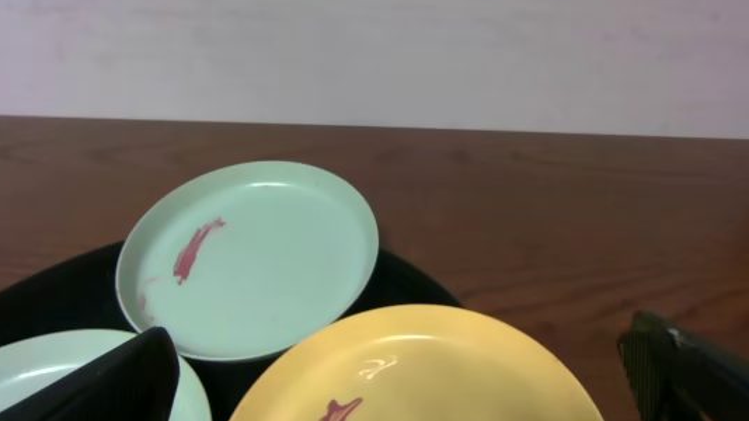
depth of the back mint plate at (244, 256)
Report lengths in cm. Return JSON.

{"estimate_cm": 34}

If you want to line up with the back mint plate at (244, 256), is it a left or a right move? Return JSON.

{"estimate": "left"}

